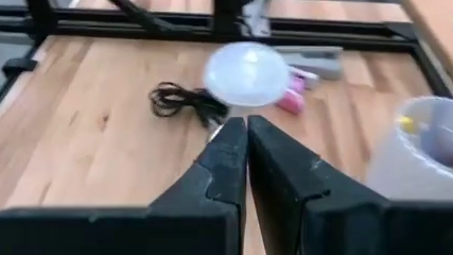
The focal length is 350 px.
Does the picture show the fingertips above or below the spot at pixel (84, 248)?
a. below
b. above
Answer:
b. above
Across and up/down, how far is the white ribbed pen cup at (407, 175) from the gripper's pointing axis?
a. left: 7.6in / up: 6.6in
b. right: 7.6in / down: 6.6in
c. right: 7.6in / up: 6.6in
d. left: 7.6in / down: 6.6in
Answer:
b. right: 7.6in / down: 6.6in
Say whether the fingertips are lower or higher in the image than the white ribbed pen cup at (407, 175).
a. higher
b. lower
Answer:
a. higher
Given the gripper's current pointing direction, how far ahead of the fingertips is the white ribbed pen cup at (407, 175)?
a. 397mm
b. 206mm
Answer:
b. 206mm
